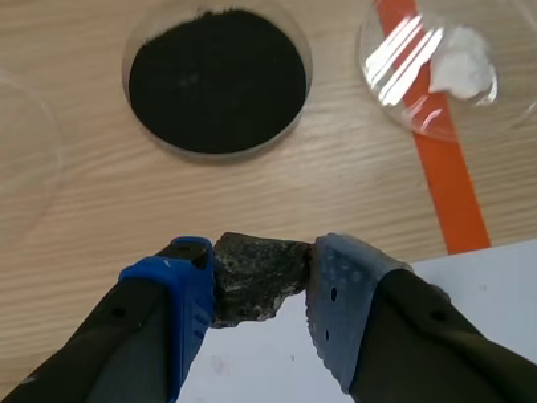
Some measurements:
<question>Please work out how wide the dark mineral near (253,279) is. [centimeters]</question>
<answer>I'd say 2.4 centimeters.</answer>
